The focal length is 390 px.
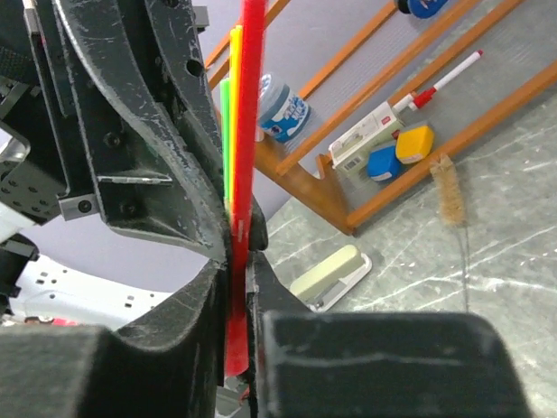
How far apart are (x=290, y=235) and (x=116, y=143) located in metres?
0.539

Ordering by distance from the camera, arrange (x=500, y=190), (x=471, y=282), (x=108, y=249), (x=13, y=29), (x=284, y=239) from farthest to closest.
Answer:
(x=108, y=249) → (x=284, y=239) → (x=500, y=190) → (x=471, y=282) → (x=13, y=29)

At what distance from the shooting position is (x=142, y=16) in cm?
15.3

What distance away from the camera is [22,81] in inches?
8.21

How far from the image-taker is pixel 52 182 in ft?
0.822

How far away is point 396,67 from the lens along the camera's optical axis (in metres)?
0.411

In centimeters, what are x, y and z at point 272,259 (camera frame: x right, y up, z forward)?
(-1.2, -8.9, 69.0)

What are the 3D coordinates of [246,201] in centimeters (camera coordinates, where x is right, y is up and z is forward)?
(-0.9, 0.2, 11.5)

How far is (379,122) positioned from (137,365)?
57.4cm

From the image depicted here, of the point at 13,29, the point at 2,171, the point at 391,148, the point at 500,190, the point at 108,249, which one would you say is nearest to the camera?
the point at 13,29

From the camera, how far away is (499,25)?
553mm

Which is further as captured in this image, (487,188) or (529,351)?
(487,188)

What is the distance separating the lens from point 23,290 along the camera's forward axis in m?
0.426

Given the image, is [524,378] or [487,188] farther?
[487,188]

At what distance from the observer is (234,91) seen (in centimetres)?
10.0

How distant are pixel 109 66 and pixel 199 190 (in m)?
0.060

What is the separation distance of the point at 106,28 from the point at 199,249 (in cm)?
9.0

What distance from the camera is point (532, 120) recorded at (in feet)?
1.478

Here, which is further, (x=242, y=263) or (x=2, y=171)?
(x=2, y=171)

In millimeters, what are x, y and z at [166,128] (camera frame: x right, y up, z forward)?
(-39, 28, 134)

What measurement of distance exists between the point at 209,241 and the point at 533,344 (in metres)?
0.329

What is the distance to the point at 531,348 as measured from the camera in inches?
13.22

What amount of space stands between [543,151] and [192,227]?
422 millimetres
